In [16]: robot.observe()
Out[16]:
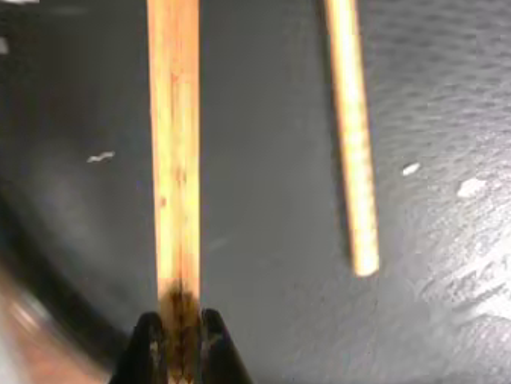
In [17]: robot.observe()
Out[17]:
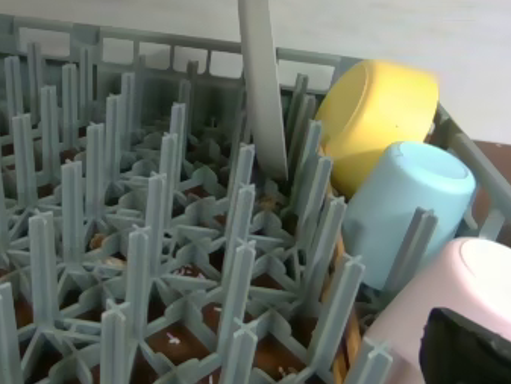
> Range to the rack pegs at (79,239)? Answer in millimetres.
312 millimetres.
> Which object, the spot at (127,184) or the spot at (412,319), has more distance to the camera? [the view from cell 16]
The spot at (412,319).
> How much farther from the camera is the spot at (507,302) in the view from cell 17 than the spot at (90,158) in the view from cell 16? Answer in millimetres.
34 millimetres.
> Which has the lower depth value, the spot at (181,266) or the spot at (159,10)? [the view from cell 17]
The spot at (181,266).
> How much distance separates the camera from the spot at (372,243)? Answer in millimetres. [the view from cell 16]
213 millimetres.
